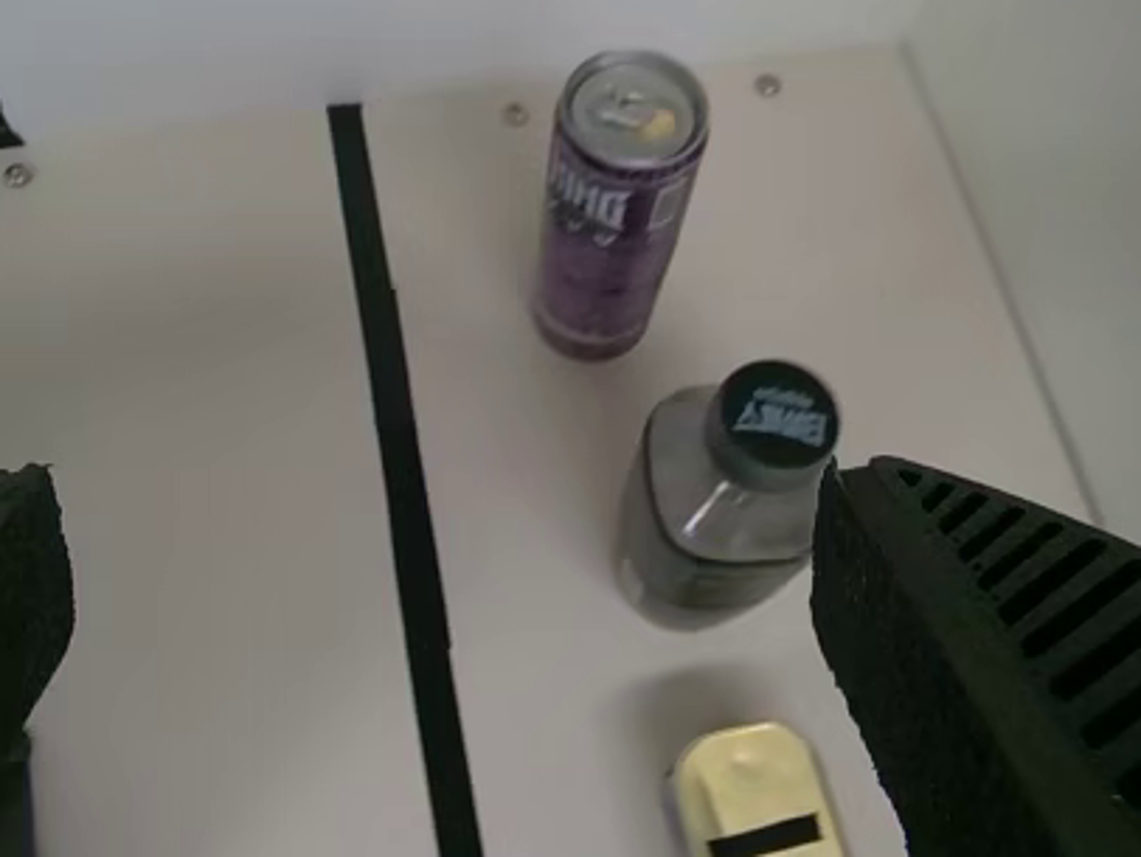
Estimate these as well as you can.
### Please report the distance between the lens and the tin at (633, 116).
0.402 meters

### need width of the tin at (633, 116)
0.053 meters

